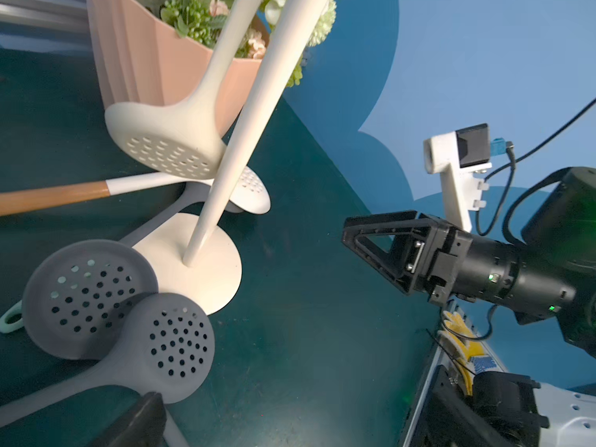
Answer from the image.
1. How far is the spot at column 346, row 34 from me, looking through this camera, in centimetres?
Approximately 60.7 centimetres.
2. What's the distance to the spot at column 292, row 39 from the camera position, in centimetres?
Approximately 14.8 centimetres.
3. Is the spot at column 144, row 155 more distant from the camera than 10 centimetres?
Yes.
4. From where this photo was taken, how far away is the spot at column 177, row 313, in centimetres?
Approximately 26.1 centimetres.
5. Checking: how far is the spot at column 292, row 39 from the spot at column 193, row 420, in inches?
Approximately 12.4 inches.
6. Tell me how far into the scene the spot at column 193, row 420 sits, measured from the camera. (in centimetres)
Approximately 25.4 centimetres.
